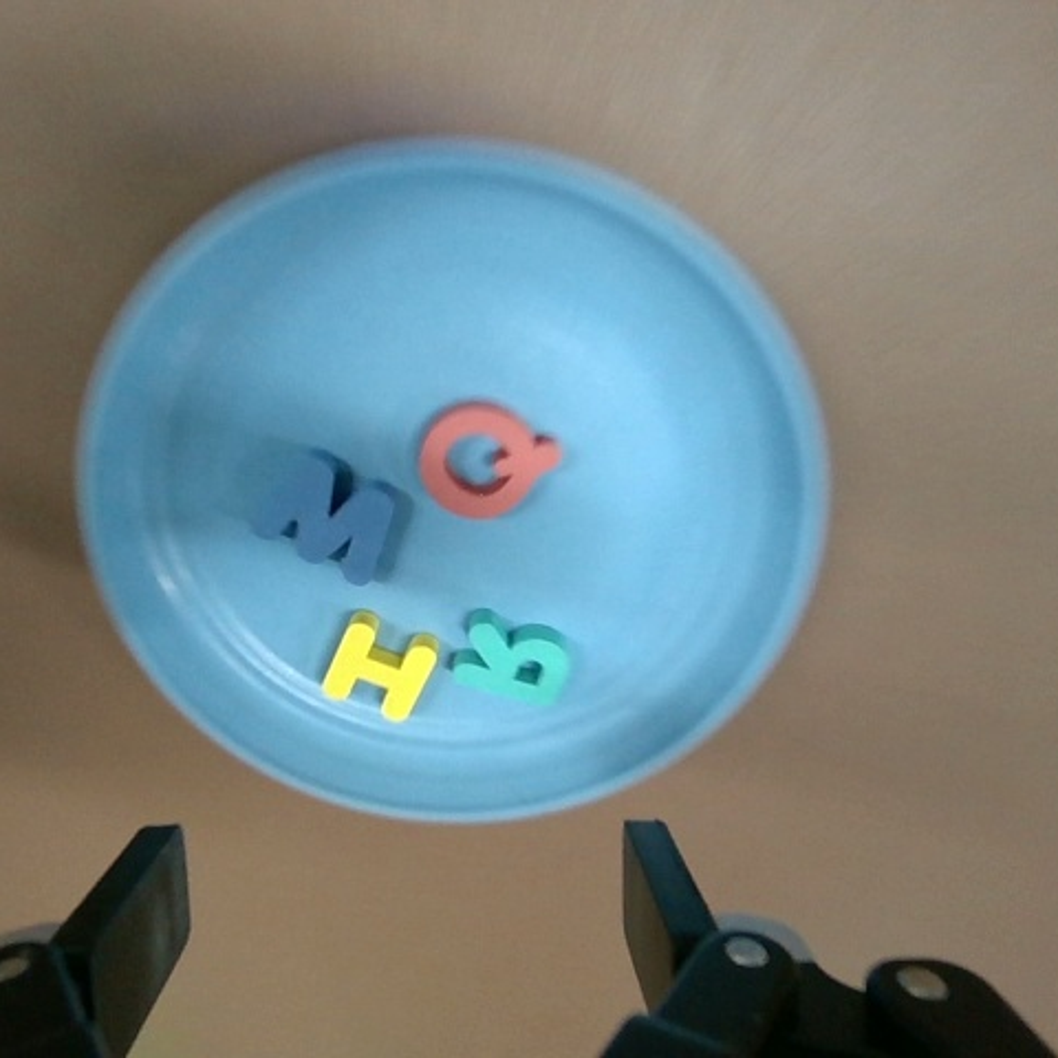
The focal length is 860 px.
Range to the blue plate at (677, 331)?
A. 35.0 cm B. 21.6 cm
B.

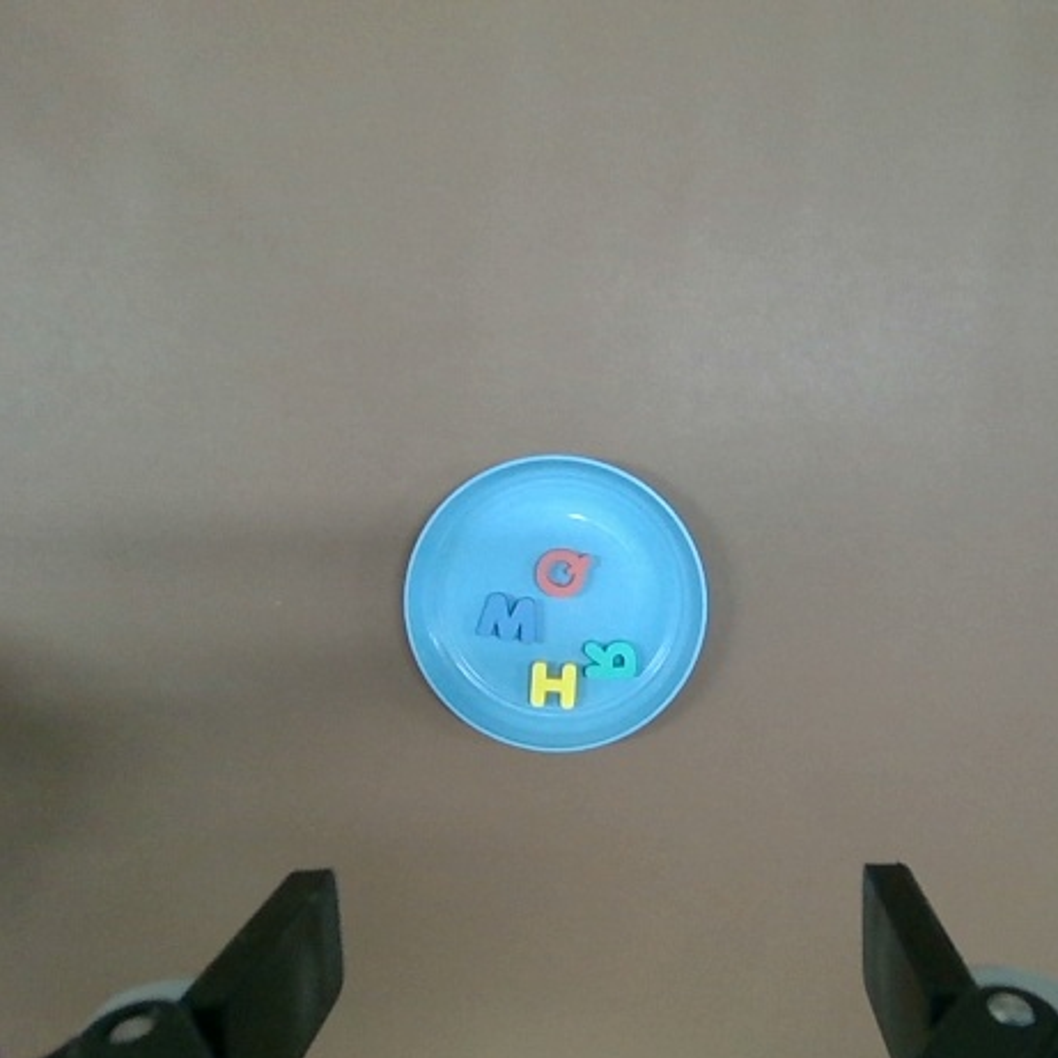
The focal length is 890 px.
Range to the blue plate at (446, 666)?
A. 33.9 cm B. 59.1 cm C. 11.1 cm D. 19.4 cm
B.

